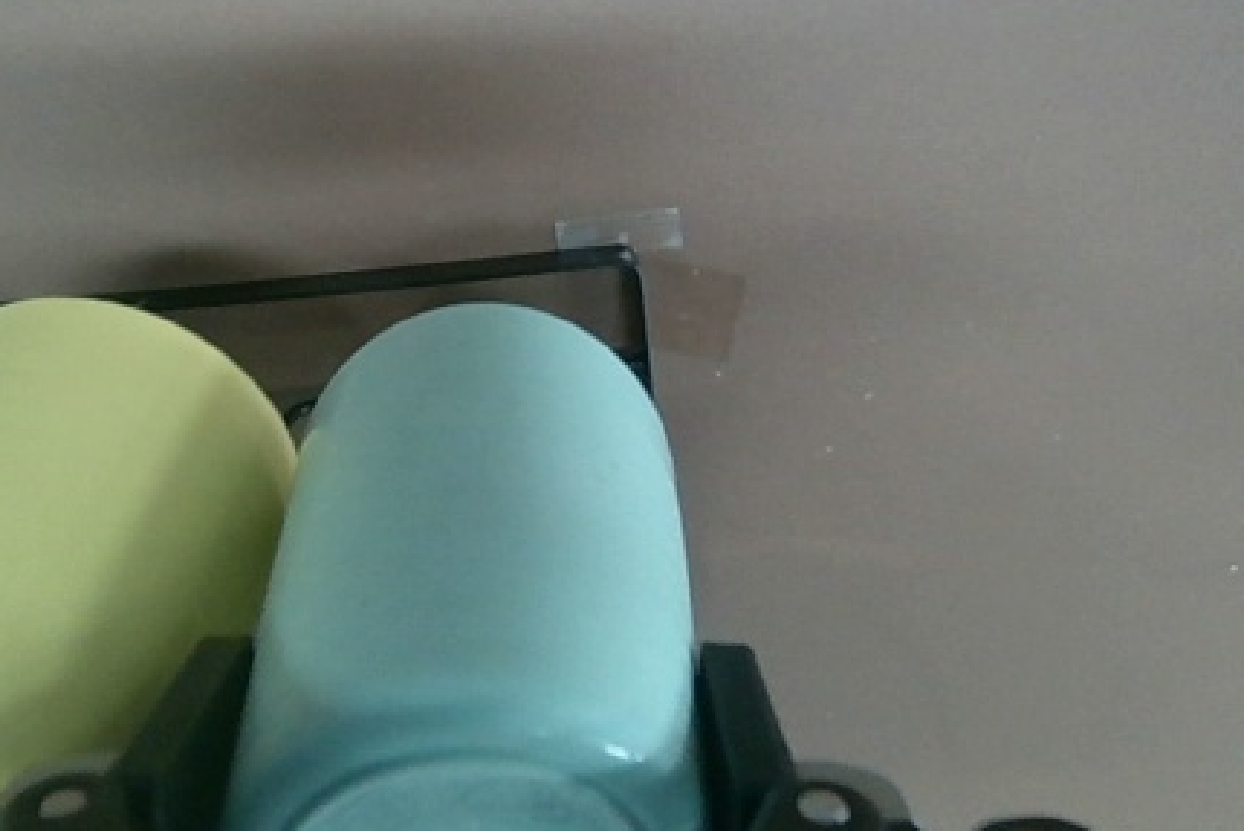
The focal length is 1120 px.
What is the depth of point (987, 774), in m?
0.325
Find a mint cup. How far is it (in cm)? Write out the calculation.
Location: (470, 600)
Opposite edges: (256, 641), (695, 641)
Size in the image = 695 - 256 = 439 px
Physical size ≈ 5.4 cm
Depth = focal length × physical size / size in the image = 1120 × 5.4 / 439 = 13.8 cm
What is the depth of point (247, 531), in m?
0.180
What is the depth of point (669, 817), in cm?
11.8
